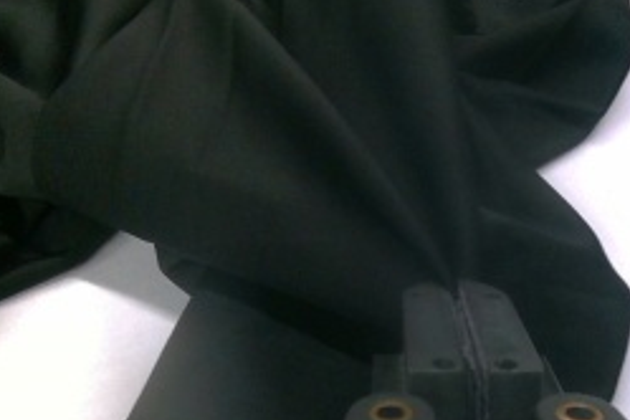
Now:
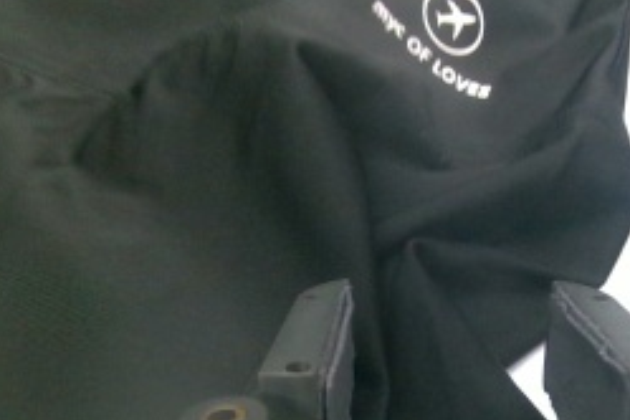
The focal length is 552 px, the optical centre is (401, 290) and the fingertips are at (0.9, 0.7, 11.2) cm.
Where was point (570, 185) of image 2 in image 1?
[578, 33]
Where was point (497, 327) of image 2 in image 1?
[524, 142]
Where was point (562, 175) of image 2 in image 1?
[569, 27]
